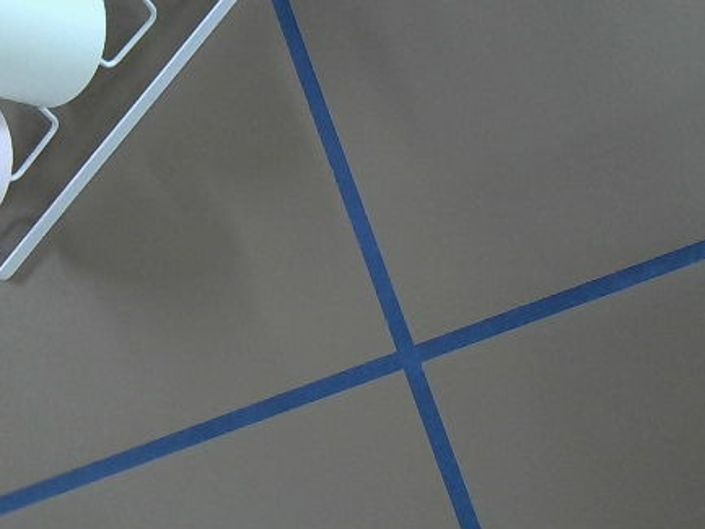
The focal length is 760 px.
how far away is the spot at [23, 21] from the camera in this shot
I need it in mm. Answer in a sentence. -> The estimated depth of the spot at [23, 21] from the camera is 319 mm.
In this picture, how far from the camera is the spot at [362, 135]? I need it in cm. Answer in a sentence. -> In this image, the depth of the spot at [362, 135] is roughly 42.9 cm.
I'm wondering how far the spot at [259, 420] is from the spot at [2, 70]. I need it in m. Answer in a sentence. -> The 3D distance between the spot at [2, 70] and the spot at [259, 420] comes to 0.216 m.
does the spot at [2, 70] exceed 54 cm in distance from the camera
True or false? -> False.
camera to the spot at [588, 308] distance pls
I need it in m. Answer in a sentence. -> The spot at [588, 308] appears at a camera distance of 0.406 m.
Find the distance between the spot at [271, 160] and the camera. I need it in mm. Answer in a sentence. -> Looking through the camera, the spot at [271, 160] is about 432 mm away.
